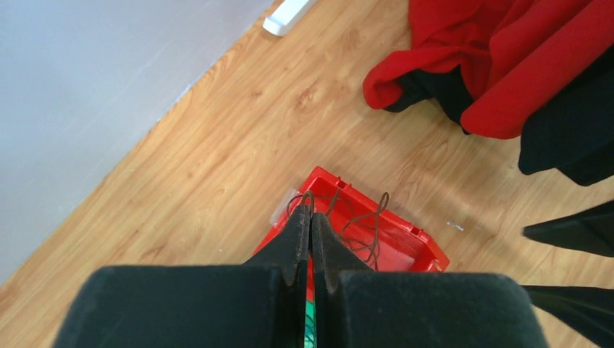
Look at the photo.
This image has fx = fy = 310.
Depth to the red bin located at <427, 250>, please. (in millimeters) Digits only.
329

camera to the spot at pixel <221, 146> distance pls
(in millimeters) Digits only.
440

Which is more close to camera, the spot at pixel <455, 54> or the spot at pixel <330, 15>?
spot at pixel <455, 54>

